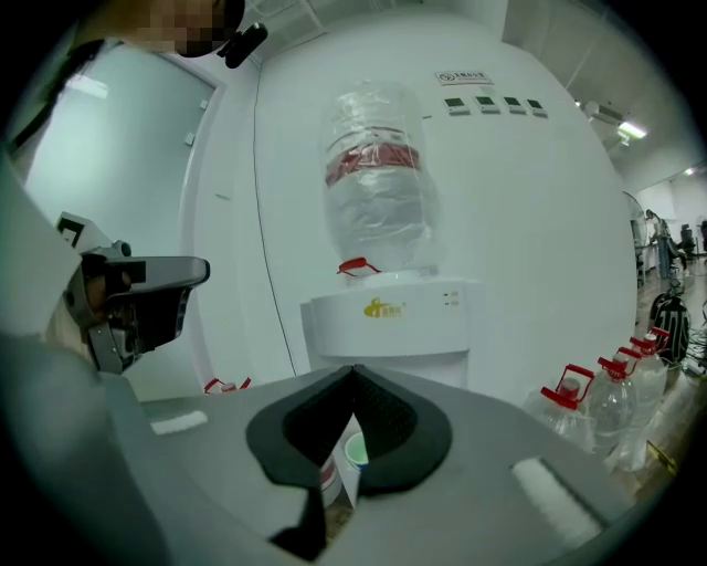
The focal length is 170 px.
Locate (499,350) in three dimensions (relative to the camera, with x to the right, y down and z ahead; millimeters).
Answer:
(331, 155, 288)

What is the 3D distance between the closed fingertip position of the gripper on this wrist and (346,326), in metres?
0.159

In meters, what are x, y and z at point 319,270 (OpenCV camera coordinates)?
(-0.121, -0.043, 0.595)

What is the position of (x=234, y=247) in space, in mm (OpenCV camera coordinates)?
(-623, -184, 760)

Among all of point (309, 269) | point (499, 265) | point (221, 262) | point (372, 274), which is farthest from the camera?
point (221, 262)

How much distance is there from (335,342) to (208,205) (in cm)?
93.8

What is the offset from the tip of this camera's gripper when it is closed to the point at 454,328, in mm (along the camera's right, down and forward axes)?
(152, 14, 106)

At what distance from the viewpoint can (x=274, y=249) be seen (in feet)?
2.176

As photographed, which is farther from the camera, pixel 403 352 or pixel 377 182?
pixel 377 182

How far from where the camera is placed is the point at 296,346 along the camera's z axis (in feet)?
2.141

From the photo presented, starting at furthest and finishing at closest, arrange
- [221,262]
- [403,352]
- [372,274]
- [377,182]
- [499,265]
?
[221,262]
[499,265]
[372,274]
[377,182]
[403,352]

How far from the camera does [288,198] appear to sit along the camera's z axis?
0.631 m

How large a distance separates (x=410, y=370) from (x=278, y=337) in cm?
61.9

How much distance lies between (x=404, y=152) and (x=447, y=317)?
0.320 m

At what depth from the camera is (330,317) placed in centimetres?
27.3

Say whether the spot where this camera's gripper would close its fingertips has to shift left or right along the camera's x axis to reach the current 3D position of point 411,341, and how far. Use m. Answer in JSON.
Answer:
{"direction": "right", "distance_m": 0.093}

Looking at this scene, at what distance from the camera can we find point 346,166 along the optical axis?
29.0 cm

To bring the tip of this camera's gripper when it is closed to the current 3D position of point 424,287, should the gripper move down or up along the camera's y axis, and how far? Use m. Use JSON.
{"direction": "up", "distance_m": 0.045}

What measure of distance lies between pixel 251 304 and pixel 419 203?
2.644ft

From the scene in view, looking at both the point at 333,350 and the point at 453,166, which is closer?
the point at 333,350

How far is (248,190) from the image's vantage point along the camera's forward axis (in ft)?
2.352

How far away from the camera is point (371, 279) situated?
34.1cm

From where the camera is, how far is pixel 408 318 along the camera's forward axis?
23.2 centimetres

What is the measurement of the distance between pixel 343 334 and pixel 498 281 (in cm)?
47.4

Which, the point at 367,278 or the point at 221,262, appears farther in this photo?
the point at 221,262

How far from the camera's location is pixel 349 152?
11.13 inches

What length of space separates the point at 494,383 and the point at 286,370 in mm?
760
